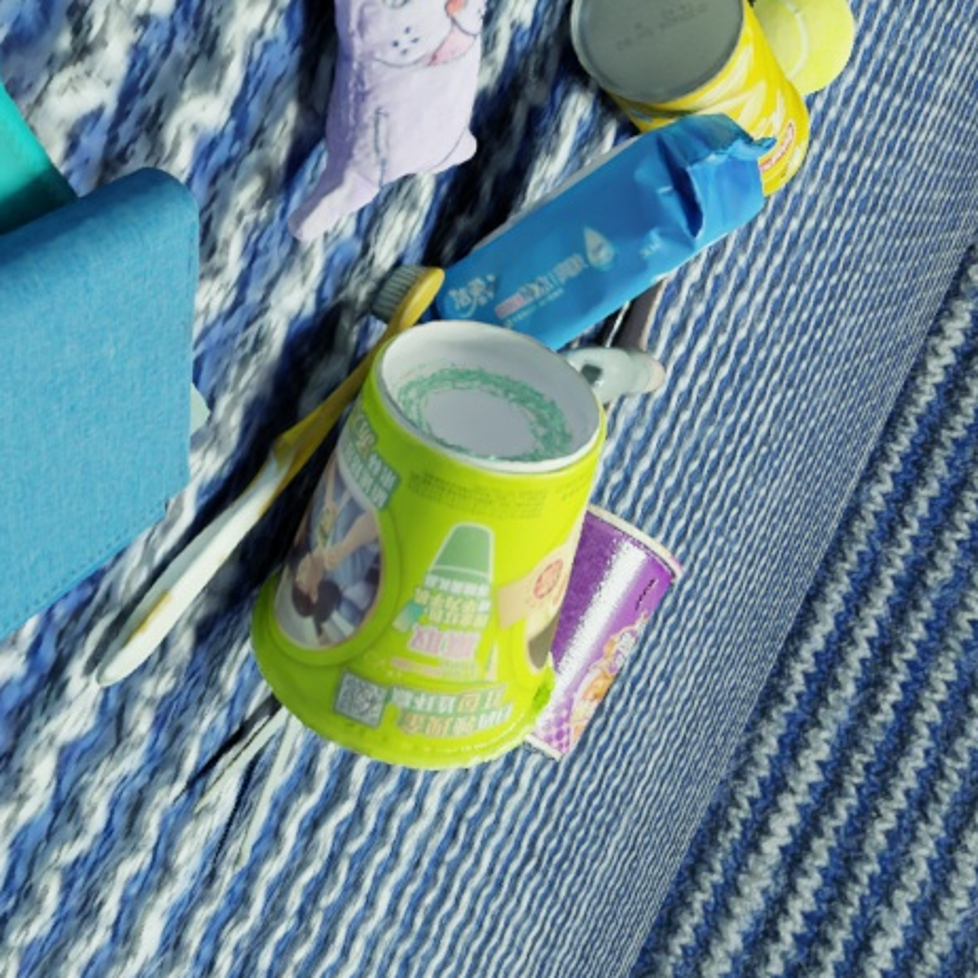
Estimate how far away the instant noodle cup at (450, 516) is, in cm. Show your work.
Endpoints: (546, 347), (348, 750)
True size: about 15.4 cm
Size in the image = sqrt((546 - 348)^2 + (750 - 347)^2) = 449 px
Focal length: about 1940 px
Depth = focal length * true size / size in the image = 1940 * 15.4 / 449 = 66.5 cm
